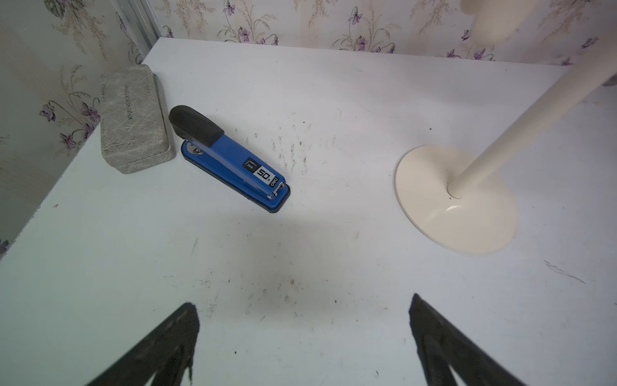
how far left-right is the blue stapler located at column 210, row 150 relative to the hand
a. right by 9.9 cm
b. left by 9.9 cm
b. left by 9.9 cm
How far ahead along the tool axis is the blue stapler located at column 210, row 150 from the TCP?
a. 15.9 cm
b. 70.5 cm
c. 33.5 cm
a. 15.9 cm
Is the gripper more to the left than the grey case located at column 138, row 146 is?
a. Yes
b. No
b. No
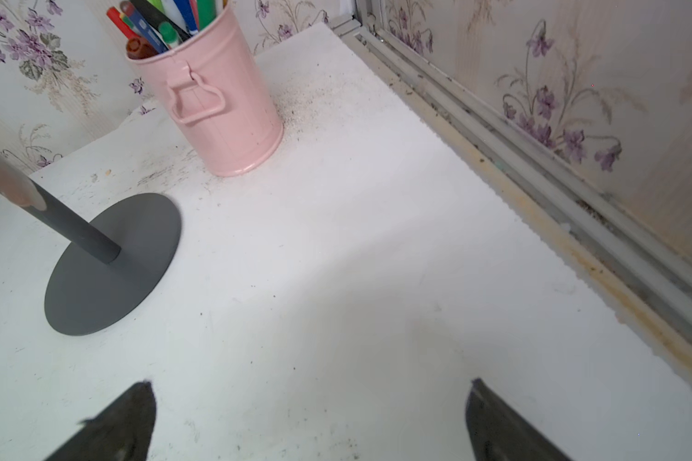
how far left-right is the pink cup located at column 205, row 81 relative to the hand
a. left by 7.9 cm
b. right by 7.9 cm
a. left by 7.9 cm
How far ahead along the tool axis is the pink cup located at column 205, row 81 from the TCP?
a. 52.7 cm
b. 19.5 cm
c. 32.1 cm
b. 19.5 cm
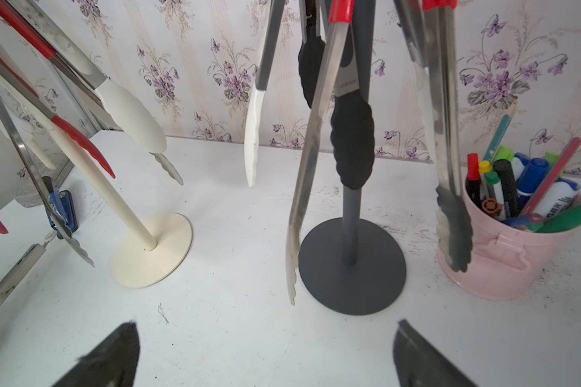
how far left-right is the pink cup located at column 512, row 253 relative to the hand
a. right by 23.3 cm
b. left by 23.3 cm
a. right by 23.3 cm
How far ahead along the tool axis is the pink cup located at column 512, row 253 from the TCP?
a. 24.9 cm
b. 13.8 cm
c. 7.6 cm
b. 13.8 cm
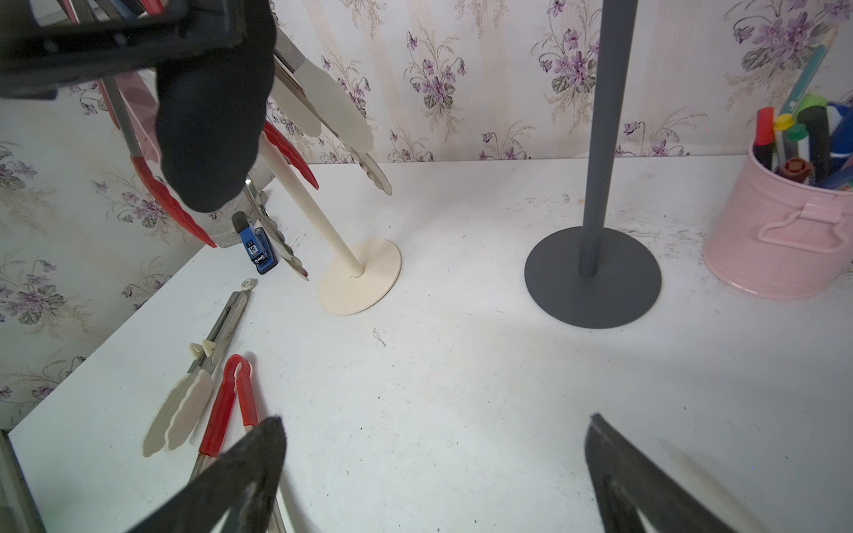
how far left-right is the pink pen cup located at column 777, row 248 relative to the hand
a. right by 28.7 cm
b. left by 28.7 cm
a. right by 28.7 cm
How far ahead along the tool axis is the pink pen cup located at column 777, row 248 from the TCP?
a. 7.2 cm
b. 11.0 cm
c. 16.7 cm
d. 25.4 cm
c. 16.7 cm
